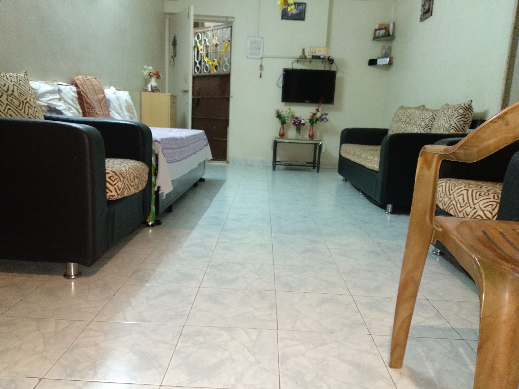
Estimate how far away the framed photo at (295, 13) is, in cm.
539.6
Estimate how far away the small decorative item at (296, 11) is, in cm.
539.6
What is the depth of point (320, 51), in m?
5.423
